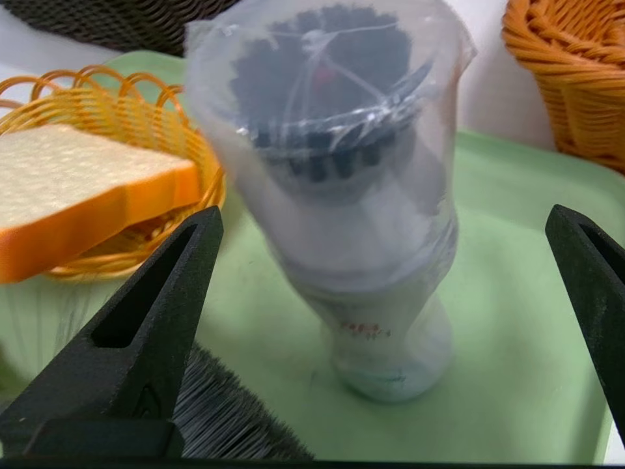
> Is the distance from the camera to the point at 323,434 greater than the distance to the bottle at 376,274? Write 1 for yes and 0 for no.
1
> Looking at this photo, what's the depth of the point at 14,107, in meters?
0.267 meters
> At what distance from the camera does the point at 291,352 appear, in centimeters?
19.5 centimeters
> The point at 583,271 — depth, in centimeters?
9.4 centimeters
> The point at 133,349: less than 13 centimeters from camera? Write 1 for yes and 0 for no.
1
